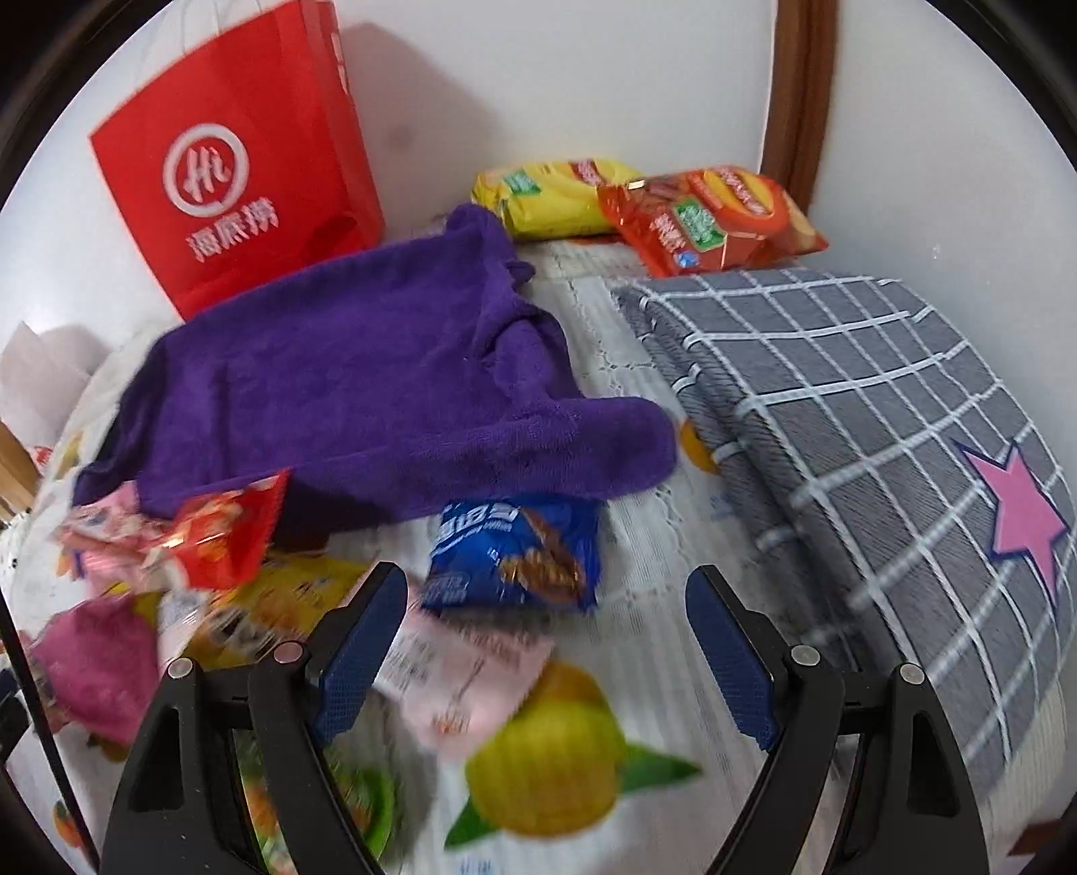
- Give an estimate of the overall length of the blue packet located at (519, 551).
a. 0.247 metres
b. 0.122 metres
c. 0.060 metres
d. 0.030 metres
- c
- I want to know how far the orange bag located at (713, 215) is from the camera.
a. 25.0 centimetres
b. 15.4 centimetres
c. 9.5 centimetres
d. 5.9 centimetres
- a
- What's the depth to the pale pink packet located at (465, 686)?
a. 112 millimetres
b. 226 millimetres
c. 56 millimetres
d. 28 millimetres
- a
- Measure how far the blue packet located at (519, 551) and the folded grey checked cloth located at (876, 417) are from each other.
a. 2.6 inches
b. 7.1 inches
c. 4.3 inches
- b
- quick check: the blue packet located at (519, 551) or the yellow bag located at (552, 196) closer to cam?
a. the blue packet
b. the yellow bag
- a
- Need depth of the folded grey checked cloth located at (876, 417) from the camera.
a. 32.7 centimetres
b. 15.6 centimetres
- b
